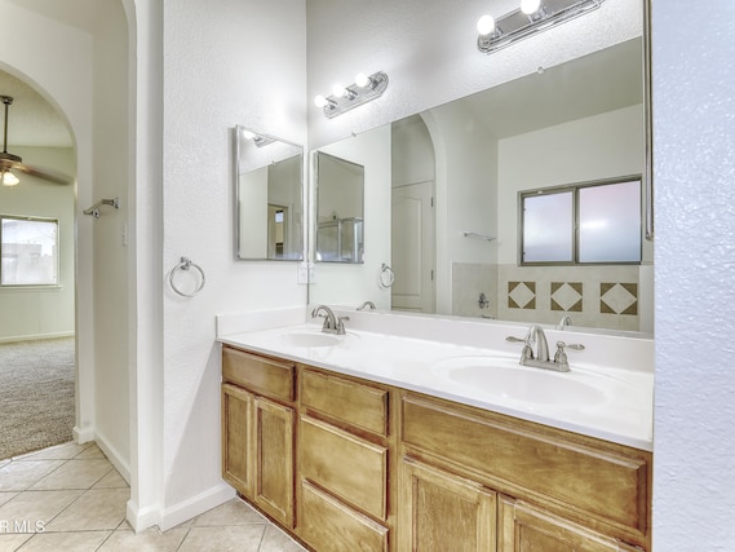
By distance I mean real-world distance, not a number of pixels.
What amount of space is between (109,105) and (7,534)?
2148 millimetres

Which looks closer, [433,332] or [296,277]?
[433,332]

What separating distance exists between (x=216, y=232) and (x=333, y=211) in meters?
0.68

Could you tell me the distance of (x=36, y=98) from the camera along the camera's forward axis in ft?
11.3

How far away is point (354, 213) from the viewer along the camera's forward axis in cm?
215

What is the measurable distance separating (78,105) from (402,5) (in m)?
2.07

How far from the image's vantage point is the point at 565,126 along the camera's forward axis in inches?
53.9

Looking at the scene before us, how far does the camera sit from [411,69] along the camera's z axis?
5.86 ft

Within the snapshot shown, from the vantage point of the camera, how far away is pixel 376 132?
1982mm

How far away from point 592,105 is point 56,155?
22.7 ft

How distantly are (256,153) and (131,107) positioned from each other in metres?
0.56

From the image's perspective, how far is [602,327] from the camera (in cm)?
129

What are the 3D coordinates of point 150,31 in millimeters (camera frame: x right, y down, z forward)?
(-940, -1058, 1635)

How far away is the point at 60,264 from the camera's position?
5849 millimetres

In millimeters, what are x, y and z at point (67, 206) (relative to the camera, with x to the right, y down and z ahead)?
(-4619, -1076, 5821)

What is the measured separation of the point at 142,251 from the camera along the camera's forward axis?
162cm

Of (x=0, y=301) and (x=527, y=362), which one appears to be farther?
(x=0, y=301)

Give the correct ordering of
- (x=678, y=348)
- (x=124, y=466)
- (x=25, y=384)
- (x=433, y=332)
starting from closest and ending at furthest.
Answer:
(x=678, y=348)
(x=433, y=332)
(x=124, y=466)
(x=25, y=384)

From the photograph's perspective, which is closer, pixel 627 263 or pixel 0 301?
pixel 627 263

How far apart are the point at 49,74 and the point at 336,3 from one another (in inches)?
68.5

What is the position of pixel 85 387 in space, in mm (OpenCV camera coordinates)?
(-1832, 722, 2457)

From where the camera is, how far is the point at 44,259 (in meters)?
5.74

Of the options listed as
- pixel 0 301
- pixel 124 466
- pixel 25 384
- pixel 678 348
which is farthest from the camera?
pixel 0 301
